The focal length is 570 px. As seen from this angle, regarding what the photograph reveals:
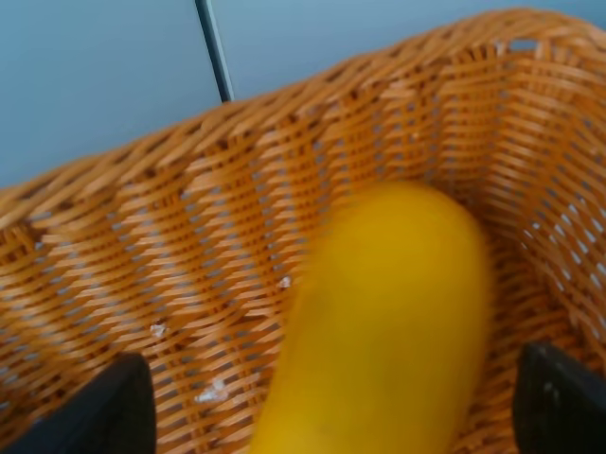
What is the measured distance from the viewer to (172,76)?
0.288 metres

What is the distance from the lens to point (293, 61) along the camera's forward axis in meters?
0.299

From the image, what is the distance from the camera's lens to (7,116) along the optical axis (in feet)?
0.892

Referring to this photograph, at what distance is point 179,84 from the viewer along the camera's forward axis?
0.953 feet

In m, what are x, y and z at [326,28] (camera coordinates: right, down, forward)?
(0.009, -0.103, 0.295)

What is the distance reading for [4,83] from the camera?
26.6cm

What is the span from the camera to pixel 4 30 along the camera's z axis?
25.8 centimetres

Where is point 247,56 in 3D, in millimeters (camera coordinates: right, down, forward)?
(-31, -89, 293)

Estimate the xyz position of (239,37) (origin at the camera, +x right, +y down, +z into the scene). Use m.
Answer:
(-0.035, -0.097, 0.289)

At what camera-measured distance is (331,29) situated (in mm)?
296

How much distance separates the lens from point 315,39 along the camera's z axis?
0.296 meters

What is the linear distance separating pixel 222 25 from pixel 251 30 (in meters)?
0.014

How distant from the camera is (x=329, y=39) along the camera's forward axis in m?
0.297
